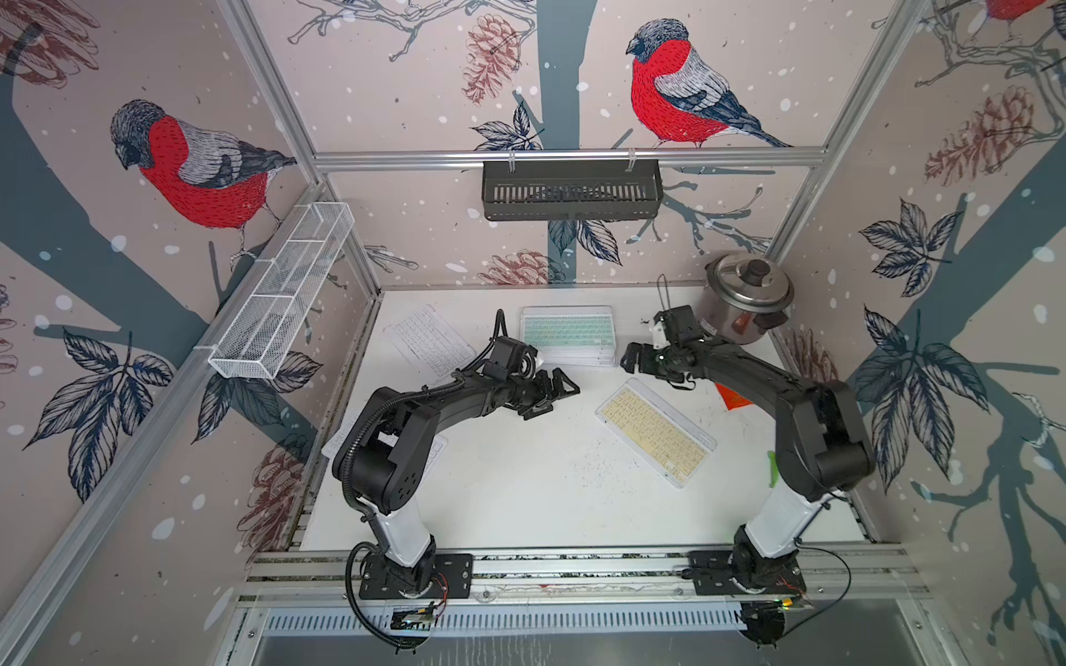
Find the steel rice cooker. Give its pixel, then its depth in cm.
(747, 285), 96.6 cm
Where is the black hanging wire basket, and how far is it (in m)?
(548, 195), 1.067 m
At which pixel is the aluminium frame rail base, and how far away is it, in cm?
(884, 575), 76.1 cm
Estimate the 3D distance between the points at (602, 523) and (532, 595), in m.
0.186
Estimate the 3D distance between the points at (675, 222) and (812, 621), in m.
0.900
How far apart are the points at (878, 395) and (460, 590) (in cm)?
89.2
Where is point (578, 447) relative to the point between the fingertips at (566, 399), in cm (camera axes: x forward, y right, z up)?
0.6, 2.8, -10.9
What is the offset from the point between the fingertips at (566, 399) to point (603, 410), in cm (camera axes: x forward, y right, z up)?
6.2, 9.1, -3.9
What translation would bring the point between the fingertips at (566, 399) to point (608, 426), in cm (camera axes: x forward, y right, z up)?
3.8, 10.1, -7.1
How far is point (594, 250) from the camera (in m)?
1.197
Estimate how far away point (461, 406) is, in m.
0.614
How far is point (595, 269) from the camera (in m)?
1.238
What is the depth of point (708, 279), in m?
1.012
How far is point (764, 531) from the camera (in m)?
0.625
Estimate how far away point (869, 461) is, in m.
0.491
